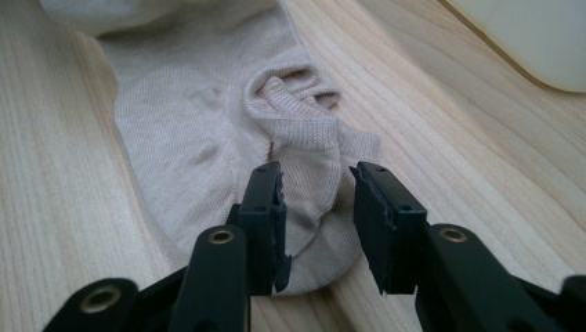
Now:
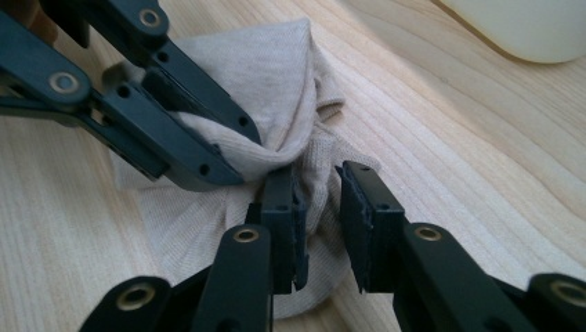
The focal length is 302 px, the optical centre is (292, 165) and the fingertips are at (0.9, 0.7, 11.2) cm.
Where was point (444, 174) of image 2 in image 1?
[470, 196]
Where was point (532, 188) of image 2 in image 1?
[558, 217]
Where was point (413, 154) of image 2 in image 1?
[440, 174]
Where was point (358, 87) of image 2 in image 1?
[387, 102]
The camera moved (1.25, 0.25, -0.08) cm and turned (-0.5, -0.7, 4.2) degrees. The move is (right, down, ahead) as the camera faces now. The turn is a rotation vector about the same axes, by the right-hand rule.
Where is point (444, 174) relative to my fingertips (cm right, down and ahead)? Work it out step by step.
Match in image 1: (470, 196)
Lens distortion: small
Without the rotation = (470, 196) rotated by (0.5, 0.7, -4.2) degrees = (477, 180)
Disparity in x = 477 - 444 = 33 px
Pixels from centre = 477 - 292 = 185 px
Depth = (focal length × move right - pixels from centre × move ahead) / disparity = (302 × 1.25 - 185 × (-0.08)) / 33 = (377.5 - (-14.8)) / 33 = 392.3 / 33 = 11.9 cm
Right of the camera = (x - centre x) × depth / focal length = (444 - 292) × 11.9 / 302 = 6.0 cm
Down from the camera = (y - centre y) × depth / focal length = (174 - 165) × 11.9 / 302 = 0.4 cm
Offset = (right, down, depth) - fingertips = (6.0, 0.4, 11.9) - (0.9, 0.7, 11.2) = (5.1, -0.3, 0.7) cm
Would the fingertips close on that exact spot? no
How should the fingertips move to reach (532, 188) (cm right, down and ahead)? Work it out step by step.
Match in image 1: (558, 217)
Lens distortion: small
Without the rotation = (558, 217) rotated by (0.5, 0.7, -4.2) degrees = (567, 195)
Disparity in x = 567 - 532 = 35 px
Pixels from centre = 567 - 292 = 275 px
Depth = (focal length × move right - pixels from centre × move ahead) / disparity = (302 × 1.25 - 275 × (-0.08)) / 35 = (377.5 - (-22)) / 35 = 399.5 / 35 = 11.4 cm
Right of the camera = (x - centre x) × depth / focal length = (532 - 292) × 11.4 / 302 = 9.1 cm
Down from the camera = (y - centre y) × depth / focal length = (188 - 165) × 11.4 / 302 = 0.9 cm
Offset = (right, down, depth) - fingertips = (9.1, 0.9, 11.4) - (0.9, 0.7, 11.2) = (8.2, 0.2, 0.2) cm
Would the fingertips close on that exact spot? no
